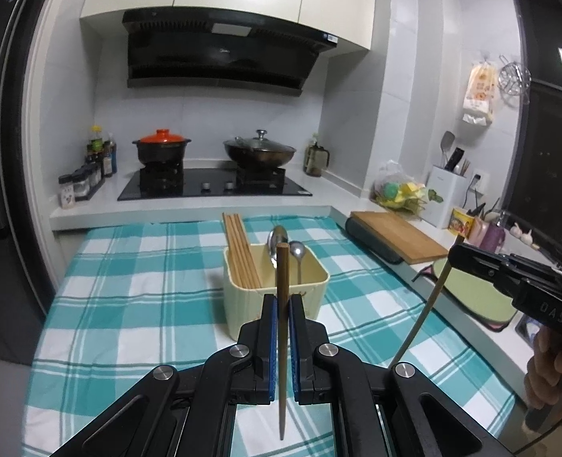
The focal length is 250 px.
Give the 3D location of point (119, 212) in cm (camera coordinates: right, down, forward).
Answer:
(-49.2, -5.4, 63.9)

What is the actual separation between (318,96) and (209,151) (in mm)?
698

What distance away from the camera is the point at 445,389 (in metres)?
0.302

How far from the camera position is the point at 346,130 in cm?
114.3

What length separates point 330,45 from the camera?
2.738ft

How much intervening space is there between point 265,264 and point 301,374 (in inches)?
15.49

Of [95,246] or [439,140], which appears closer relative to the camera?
[95,246]

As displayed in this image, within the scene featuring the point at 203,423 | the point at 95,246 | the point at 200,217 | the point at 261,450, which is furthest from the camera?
the point at 200,217

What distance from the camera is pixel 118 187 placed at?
82.8cm

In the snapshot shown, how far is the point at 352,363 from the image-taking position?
71 mm

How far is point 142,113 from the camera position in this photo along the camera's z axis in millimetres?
992

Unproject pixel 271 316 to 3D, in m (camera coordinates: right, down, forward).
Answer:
(-0.004, 0.039, 0.105)

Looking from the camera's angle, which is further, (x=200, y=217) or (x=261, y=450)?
(x=200, y=217)

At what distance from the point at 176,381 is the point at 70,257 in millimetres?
890

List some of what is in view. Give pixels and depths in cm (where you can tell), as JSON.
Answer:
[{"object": "cream utensil holder", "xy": [242, 298], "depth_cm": 33.9}, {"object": "stove", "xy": [214, 182]}, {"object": "red-lidded pot", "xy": [162, 150], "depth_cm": 82.6}, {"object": "wooden cutting board", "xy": [397, 236], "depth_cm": 69.4}, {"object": "wok", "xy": [260, 154], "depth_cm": 92.6}]

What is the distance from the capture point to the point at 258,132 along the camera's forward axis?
1.014 m

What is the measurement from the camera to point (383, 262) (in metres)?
0.670

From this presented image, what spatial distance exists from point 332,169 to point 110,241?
1093 mm
